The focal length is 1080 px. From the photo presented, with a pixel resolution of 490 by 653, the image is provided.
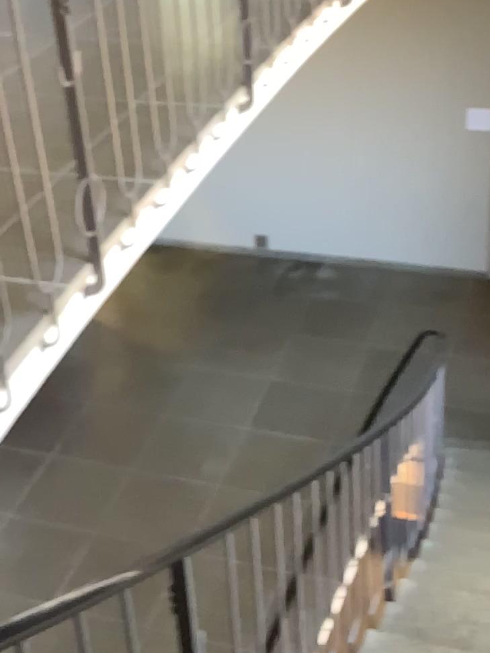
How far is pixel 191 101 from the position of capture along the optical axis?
3.92 m

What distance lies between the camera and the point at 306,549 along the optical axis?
3135 mm

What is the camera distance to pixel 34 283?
3.10 meters

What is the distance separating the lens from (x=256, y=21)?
4.13 metres

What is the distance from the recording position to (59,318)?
9.86 feet

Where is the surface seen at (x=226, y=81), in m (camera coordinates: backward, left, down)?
(-4.05, 0.07, -0.93)

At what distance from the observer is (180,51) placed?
3576 mm

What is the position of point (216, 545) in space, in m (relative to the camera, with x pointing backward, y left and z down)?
(-2.58, 0.07, 0.51)

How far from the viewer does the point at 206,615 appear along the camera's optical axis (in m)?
2.60

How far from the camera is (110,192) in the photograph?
3568 millimetres

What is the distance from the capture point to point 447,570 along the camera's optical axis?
4.80m
